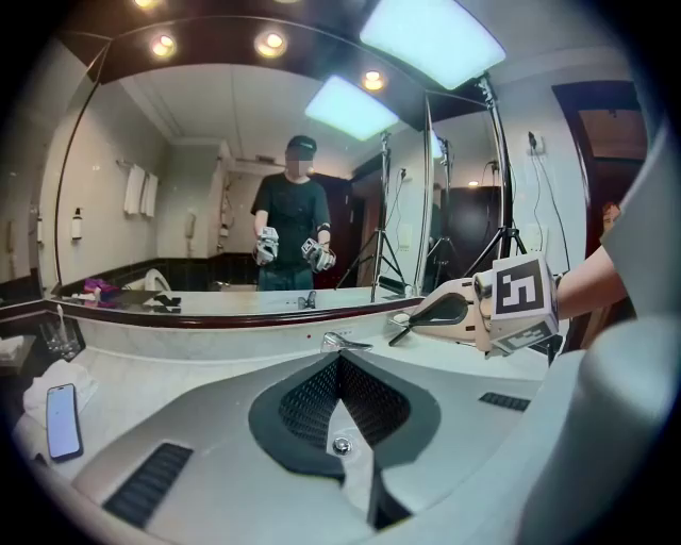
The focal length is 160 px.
### Distance of the spot at pixel (203,231) from the lens?
(A) 82.7 cm
(B) 217.4 cm
(C) 352.4 cm
(D) 134.1 cm
D

### Let me know the depth of the spot at pixel (445,188).
(A) 164.9 cm
(B) 78.6 cm
B

### How far is the spot at pixel (235,273) away from the spot at pixel (460,243)?
(A) 121.3 cm
(B) 516.9 cm
(C) 250.3 cm
C

